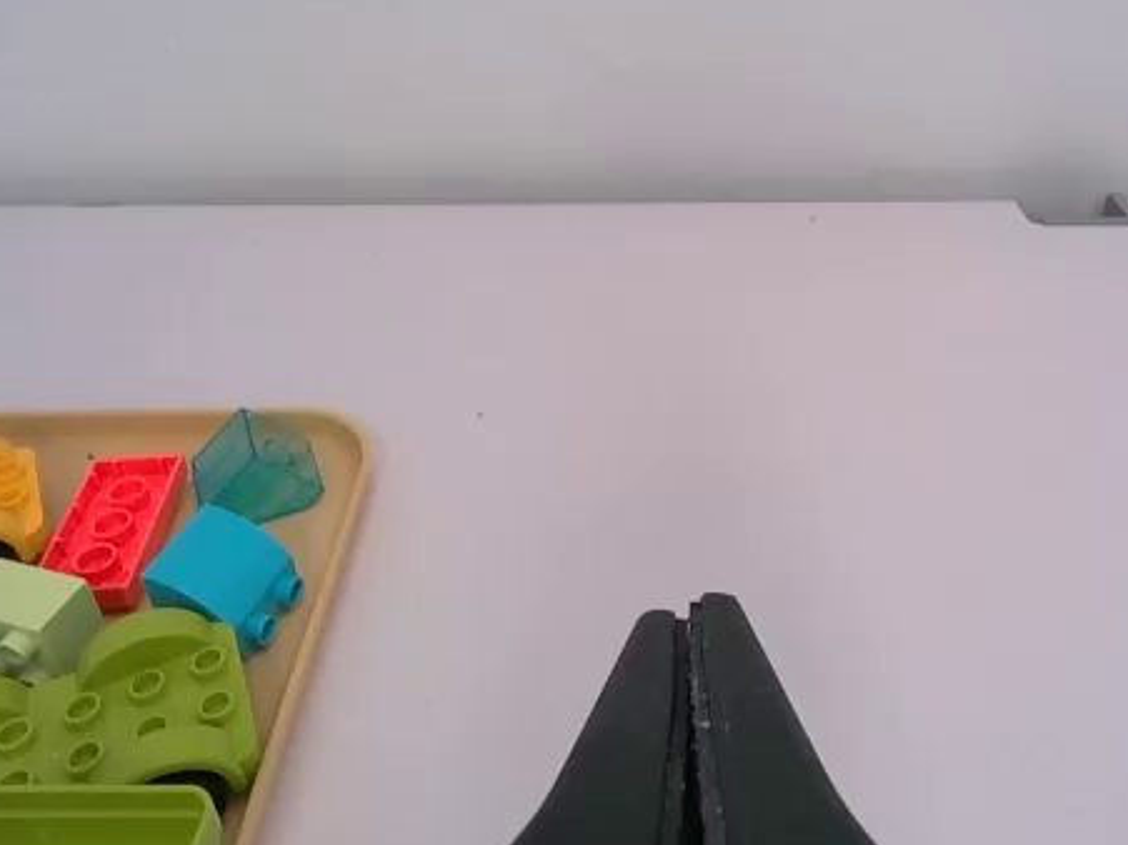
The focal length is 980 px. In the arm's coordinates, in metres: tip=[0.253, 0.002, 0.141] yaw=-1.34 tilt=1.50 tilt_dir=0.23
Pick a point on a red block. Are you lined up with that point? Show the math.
Red block: pixel (111, 526)
Spot straight below the gripper: below the picture
Error right in the picture ≈ -0.196 m
Error up in the picture ≈ 0.184 m
Picture right, in the arm's axes = (cos(yaw), sin(yaw)) = (cos(-1.34), sin(-1.34)) = (0.229, -0.973)
Picture up, in the arm's axes = (-sin(yaw), cos(yaw)) = (0.973, 0.229)
Move = error right * picture right + error up * picture up = -0.196 * (0.229, -0.973) + 0.184 * (0.973, 0.229) = (0.134, 0.233) m
New position = tip + move = (0.253, 0.002) + (0.134, 0.233) = (0.387, 0.235) m
Length of the move = sqrt(0.134^2 + 0.233^2) = 0.269 m
Lined up (within 0.02 m)? 0.269 >= 0.02, so no
